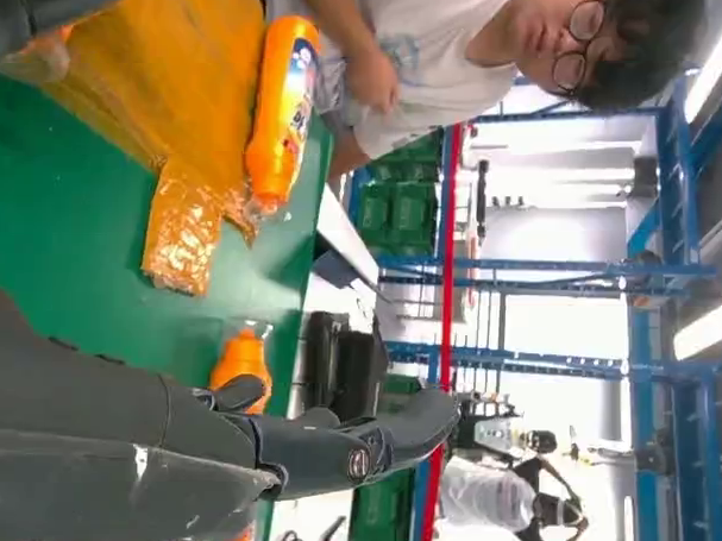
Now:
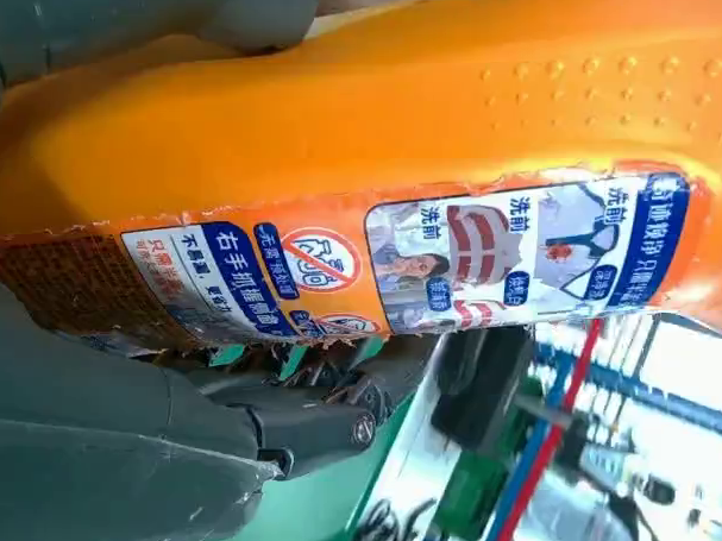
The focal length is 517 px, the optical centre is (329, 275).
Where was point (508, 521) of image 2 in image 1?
[426, 513]
